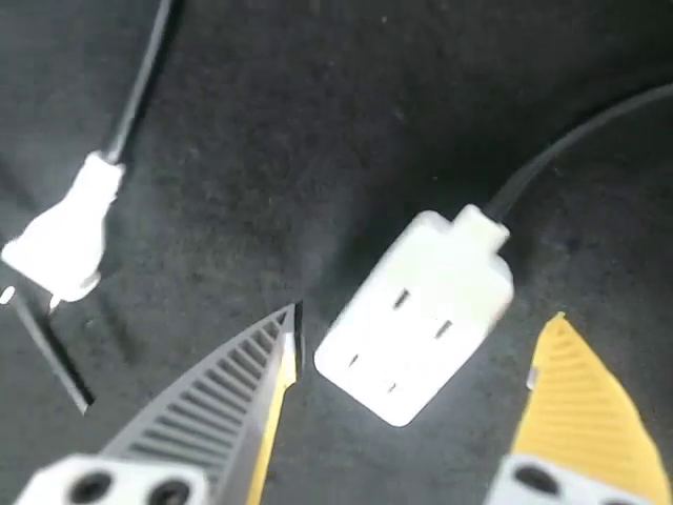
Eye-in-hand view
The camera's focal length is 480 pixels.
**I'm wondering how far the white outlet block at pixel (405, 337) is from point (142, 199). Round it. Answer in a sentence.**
The actual distance between point (142, 199) and the white outlet block at pixel (405, 337) is close to 0.08 m.

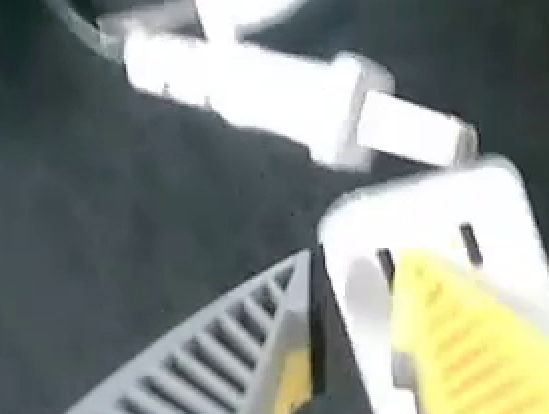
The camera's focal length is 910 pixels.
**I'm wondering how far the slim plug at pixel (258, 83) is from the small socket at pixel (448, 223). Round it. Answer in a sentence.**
The actual distance between the small socket at pixel (448, 223) and the slim plug at pixel (258, 83) is close to 0.03 m.

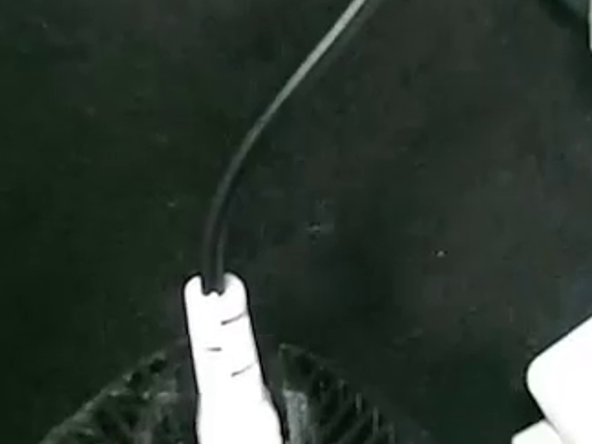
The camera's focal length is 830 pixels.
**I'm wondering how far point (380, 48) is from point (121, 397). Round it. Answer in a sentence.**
The actual distance between point (121, 397) and point (380, 48) is close to 0.07 m.

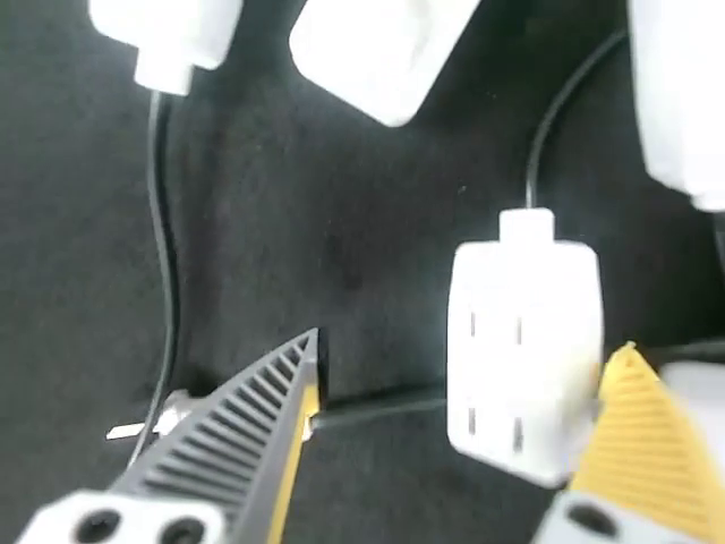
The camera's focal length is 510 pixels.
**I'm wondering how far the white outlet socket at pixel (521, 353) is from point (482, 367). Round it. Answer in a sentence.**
The actual distance between point (482, 367) and the white outlet socket at pixel (521, 353) is close to 0.01 m.

